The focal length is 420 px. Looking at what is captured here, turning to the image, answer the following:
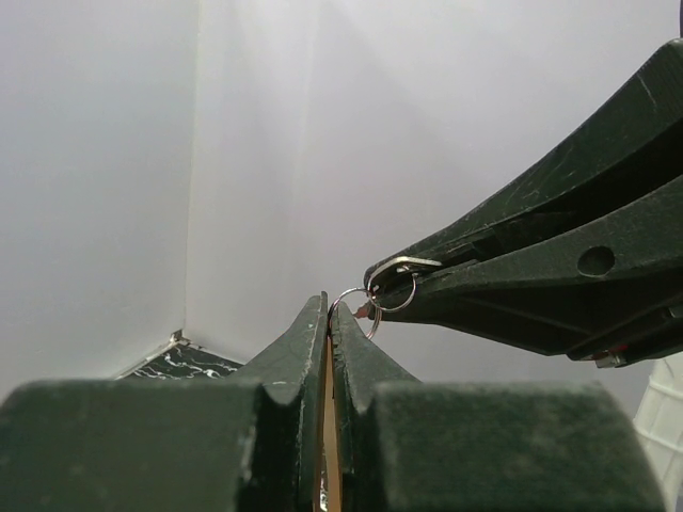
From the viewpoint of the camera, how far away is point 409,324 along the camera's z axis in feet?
2.528

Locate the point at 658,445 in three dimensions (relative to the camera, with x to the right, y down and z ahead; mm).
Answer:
(320, 183, 406)

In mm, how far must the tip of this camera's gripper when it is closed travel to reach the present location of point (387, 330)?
658

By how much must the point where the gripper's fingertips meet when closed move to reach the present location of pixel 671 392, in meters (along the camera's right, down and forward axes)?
(0.332, 0.111, 0.254)

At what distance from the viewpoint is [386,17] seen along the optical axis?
65.5 centimetres

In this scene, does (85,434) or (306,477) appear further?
(306,477)

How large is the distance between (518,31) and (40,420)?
0.721 m

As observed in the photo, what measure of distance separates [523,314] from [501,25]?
60.7 centimetres

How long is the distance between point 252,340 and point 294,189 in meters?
0.344

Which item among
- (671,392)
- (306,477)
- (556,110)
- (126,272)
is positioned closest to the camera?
(306,477)

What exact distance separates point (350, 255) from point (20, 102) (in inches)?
21.06

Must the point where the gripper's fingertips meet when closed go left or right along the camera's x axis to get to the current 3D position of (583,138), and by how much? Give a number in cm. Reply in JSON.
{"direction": "right", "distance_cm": 7.8}

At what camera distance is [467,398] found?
3.3 centimetres

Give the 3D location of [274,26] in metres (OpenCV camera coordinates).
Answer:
(-0.103, -0.406, 0.723)

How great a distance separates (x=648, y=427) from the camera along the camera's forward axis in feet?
1.367

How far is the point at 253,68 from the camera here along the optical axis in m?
0.755

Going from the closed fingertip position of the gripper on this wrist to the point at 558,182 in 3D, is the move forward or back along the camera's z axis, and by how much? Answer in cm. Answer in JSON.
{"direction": "back", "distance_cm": 2.0}

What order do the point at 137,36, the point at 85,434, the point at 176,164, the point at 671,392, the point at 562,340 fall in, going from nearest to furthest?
the point at 85,434 < the point at 562,340 < the point at 671,392 < the point at 137,36 < the point at 176,164

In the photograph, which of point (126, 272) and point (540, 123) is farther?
point (126, 272)

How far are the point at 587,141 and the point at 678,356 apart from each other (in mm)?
398

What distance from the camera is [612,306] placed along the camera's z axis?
13.7 cm

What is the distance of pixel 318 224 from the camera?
2.558ft

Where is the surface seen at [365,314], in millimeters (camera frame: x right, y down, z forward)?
(13, 22, 168)

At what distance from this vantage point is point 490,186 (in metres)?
0.659

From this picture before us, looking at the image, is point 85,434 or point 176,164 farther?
point 176,164

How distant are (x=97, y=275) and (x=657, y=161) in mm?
769

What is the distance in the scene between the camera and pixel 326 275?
80.1cm
